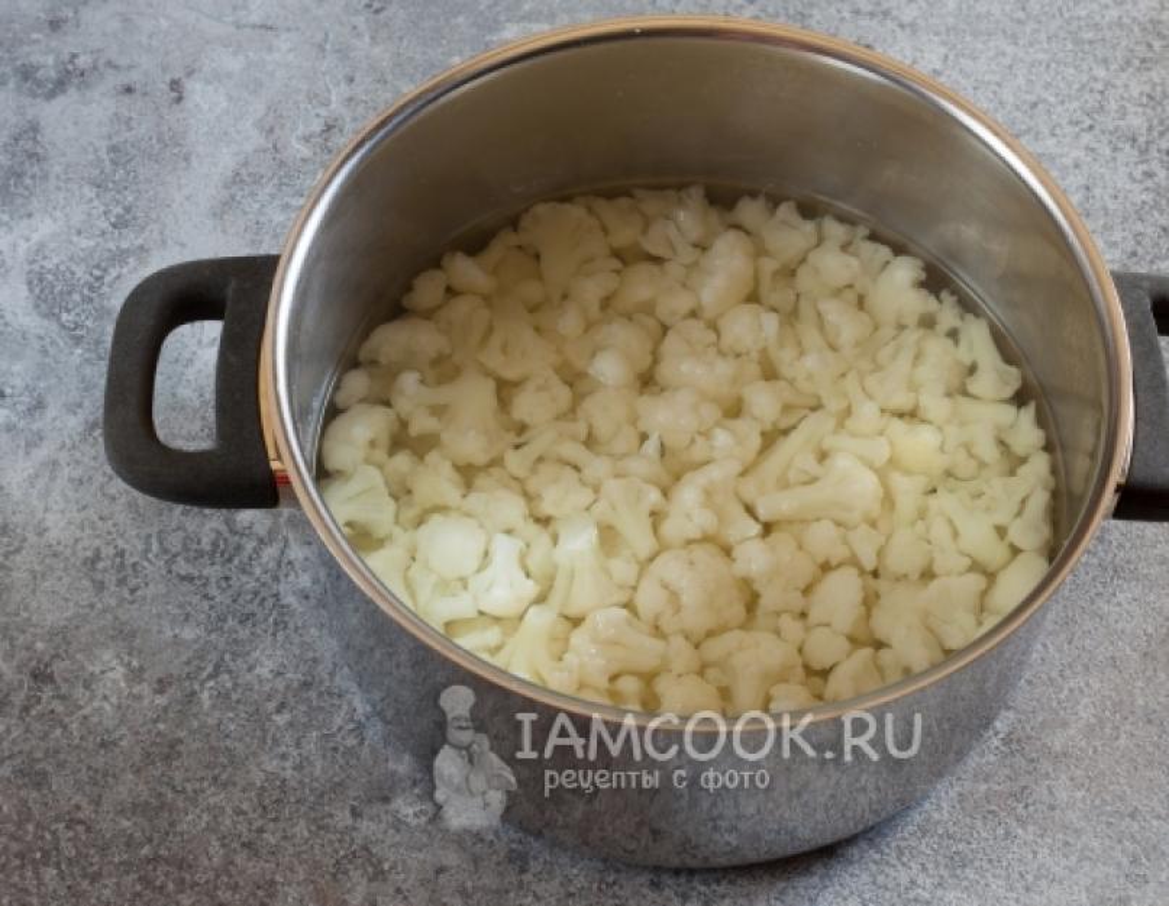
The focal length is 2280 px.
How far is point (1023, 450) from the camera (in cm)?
72.6
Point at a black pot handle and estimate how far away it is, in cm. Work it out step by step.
Location: (232, 383)
Edge pixels: (186, 502), (200, 261)
Apparent size = √((200 − 186)² + (502 − 261)²) = 241 px
Real size ≈ 6.8 cm
Distance from the camera = focal length × real size ÷ apparent size = 2280 × 6.8 ÷ 241 = 64.3 cm
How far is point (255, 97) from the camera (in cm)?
83.8
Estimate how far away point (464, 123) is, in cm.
72.1
